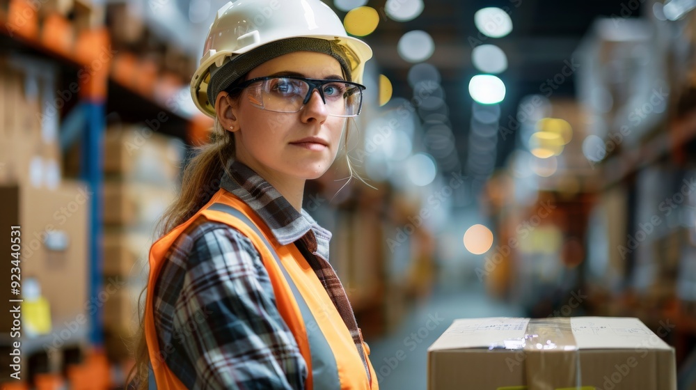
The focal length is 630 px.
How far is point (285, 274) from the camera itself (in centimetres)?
146

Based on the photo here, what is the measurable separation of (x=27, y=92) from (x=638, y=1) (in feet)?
29.1

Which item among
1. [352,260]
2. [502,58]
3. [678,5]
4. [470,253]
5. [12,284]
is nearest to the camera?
[12,284]

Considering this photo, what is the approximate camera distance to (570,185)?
9.05m

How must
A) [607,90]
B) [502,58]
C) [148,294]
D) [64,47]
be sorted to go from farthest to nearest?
[502,58] > [607,90] > [64,47] > [148,294]

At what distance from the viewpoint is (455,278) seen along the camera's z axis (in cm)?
3859

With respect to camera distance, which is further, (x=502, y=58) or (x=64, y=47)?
(x=502, y=58)

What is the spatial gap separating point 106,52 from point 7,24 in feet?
3.30

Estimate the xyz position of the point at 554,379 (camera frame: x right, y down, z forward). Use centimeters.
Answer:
(47, 42, 145)

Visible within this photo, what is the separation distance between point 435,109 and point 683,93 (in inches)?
505

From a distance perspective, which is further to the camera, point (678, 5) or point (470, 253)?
point (470, 253)

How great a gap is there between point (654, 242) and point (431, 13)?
594 centimetres

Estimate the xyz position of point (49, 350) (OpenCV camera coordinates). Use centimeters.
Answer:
(-145, 75, 306)

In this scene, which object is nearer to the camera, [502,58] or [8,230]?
[8,230]

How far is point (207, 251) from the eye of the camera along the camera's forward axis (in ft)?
4.40

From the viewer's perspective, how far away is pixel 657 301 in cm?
472

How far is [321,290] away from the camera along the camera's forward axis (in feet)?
5.31

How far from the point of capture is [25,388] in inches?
110

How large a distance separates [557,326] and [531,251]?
1161cm

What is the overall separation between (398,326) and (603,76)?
25.9 feet

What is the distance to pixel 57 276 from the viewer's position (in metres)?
3.10

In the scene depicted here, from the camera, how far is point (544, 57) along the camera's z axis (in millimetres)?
12375

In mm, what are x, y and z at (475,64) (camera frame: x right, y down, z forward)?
(2358, -2422, 11727)
